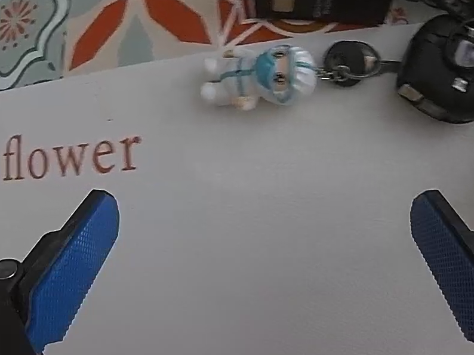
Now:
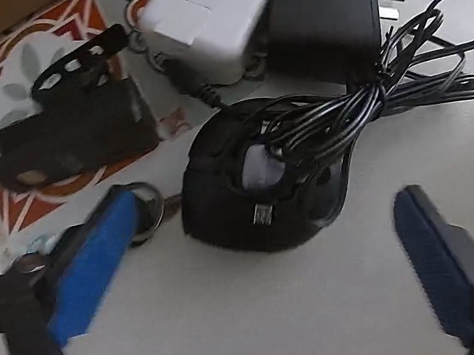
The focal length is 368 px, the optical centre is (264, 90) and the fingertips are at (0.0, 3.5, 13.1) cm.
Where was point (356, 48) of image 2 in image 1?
out of view
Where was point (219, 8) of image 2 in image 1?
out of view
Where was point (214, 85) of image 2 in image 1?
out of view
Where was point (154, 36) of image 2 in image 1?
out of view
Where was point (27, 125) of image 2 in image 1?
out of view
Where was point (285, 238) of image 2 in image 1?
[453, 113]
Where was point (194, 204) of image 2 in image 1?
[419, 61]
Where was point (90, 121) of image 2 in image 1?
out of view
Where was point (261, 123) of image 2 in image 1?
[469, 29]
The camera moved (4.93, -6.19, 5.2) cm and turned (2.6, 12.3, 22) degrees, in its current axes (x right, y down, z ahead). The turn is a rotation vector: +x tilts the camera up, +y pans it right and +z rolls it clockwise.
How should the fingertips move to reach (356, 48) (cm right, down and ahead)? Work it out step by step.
Match in image 1: out of view, so can't triangulate
Depth ≈ 12.6 cm
Right of the camera = (x − centre x) × depth ÷ focal length = (356 − 264) × 12.6 ÷ 368 = 3.1 cm
Down from the camera = (y − centre y) × depth ÷ focal length = (48 − 90) × 12.6 ÷ 368 = -1.4 cm
Offset = (right, down, depth) − fingertips = (3.1, -1.4, 12.6) − (0.0, 3.5, 13.1) = (3.1, -4.9, -0.5) cm
Is that point where the fingertips would close? no
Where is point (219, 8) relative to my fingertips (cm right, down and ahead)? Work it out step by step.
Match in image 1: out of view, so can't triangulate
Depth ≈ 13.7 cm
Right of the camera = (x − centre x) × depth ÷ focal length = (219 − 264) × 13.7 ÷ 368 = -1.7 cm
Down from the camera = (y − centre y) × depth ÷ focal length = (8 − 90) × 13.7 ÷ 368 = -3.1 cm
Offset = (right, down, depth) − fingertips = (-1.7, -3.1, 13.7) − (0.0, 3.5, 13.1) = (-1.7, -6.6, 0.6) cm
Is that point where the fingertips would close? no
